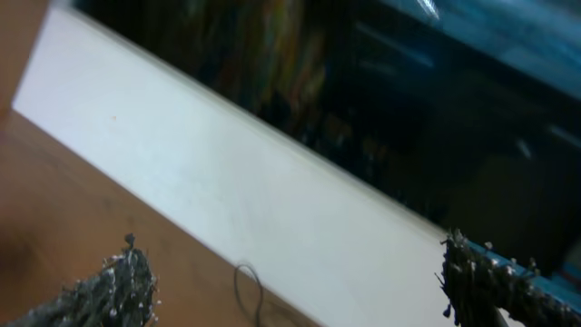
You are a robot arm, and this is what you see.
**Question:** Range to the spot at (530, 255)?
**Answer:** 71.7 centimetres

**Question:** Does the spot at (499, 27) fall at a range of less than 200 centimetres from the camera? True or false?
**Answer:** true

**Question:** distance camera the spot at (167, 37)
**Answer:** 86.7 centimetres

**Question:** Judging from the image, how far is the spot at (167, 37) from the spot at (288, 283)?
**Answer:** 78.8 centimetres

**Question:** The spot at (504, 242) is how far from the camera?
**Answer:** 72.6 centimetres

**Question:** How far is the spot at (289, 45) from where the picture was taken?
**Answer:** 81.2 centimetres

**Question:** Please report the distance between the lens and the spot at (231, 78).
**Answer:** 84.0 centimetres

**Question:** What's the depth of the spot at (288, 283) in this frame?
**Answer:** 79.9 centimetres

